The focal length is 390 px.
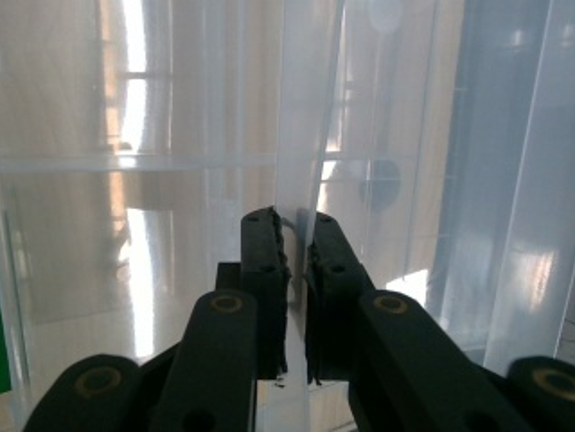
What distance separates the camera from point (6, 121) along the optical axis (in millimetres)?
204

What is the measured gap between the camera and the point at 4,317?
158mm

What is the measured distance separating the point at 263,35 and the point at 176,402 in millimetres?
261

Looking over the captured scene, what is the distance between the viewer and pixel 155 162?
25.1cm

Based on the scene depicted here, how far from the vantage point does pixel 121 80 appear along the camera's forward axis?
23.3cm

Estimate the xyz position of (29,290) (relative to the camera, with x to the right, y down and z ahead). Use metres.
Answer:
(-0.154, 0.045, 0.219)

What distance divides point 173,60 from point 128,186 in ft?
0.28

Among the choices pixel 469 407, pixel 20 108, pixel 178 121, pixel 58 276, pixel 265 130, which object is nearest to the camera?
pixel 469 407

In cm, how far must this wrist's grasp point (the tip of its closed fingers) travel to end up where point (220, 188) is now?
16.7

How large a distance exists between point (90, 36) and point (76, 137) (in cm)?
6.0

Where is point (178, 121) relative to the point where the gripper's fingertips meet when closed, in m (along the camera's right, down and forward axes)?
(-0.071, -0.071, 0.141)

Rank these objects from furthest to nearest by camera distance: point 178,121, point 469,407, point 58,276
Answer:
point 178,121 > point 58,276 > point 469,407

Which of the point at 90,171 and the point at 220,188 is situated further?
the point at 220,188

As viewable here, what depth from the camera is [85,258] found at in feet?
0.78

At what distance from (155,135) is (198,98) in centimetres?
3.9

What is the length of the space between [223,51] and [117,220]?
0.13 metres

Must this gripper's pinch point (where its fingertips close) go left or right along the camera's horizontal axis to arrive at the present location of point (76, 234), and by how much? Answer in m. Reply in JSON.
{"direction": "left", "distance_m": 0.131}

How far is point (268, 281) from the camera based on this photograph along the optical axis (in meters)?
0.09

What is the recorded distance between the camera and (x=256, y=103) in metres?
0.28

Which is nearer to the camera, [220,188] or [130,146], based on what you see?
[130,146]

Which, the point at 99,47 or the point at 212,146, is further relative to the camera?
the point at 212,146

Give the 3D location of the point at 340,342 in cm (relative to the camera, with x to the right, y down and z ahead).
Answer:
(1.1, 2.8, 8.6)

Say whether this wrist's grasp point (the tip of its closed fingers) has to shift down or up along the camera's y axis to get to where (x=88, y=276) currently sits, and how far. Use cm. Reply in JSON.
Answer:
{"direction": "down", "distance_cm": 3.0}

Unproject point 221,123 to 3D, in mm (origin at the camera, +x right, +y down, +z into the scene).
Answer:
(-46, -64, 267)

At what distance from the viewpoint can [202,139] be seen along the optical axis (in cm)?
26.3

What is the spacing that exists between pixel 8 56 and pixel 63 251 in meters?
0.11

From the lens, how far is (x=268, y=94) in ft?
0.91
